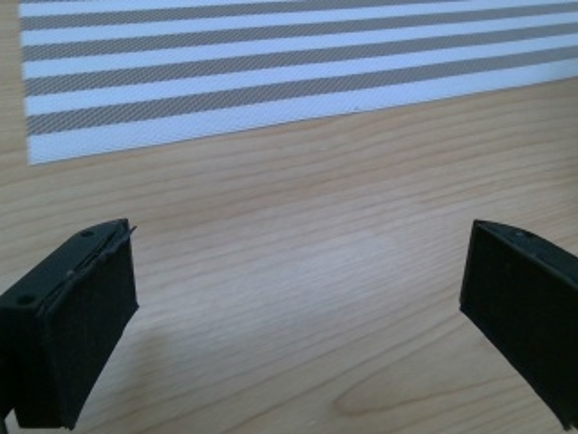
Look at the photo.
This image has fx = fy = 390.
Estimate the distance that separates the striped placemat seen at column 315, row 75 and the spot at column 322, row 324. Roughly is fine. 13 centimeters
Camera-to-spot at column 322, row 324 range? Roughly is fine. 13 centimeters
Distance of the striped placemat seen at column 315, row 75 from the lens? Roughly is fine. 20 centimeters
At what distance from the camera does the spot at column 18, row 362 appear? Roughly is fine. 6 centimeters
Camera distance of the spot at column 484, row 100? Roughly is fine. 22 centimeters
